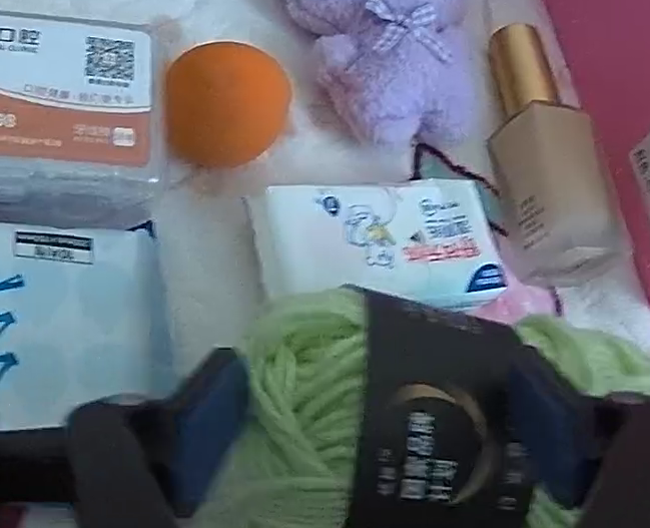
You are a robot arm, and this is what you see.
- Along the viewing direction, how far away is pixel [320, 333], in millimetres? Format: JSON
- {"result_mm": 163}
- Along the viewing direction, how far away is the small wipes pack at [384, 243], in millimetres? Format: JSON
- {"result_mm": 231}
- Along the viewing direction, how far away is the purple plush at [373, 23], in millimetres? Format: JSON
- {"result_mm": 254}
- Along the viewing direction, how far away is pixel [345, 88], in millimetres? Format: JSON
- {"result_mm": 252}
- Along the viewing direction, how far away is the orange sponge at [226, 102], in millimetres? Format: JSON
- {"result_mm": 221}
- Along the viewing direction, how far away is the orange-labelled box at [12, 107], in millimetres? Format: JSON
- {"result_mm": 188}
